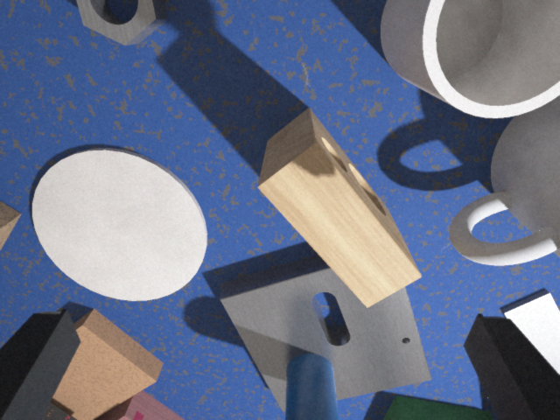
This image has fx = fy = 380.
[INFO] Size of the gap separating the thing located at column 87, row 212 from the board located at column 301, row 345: 1.9cm
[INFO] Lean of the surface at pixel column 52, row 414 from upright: 10°
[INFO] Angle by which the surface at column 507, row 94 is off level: 90°
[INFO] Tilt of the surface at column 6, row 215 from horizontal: 90°
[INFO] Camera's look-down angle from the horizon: 63°
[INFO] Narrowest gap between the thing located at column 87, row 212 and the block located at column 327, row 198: 5.4cm
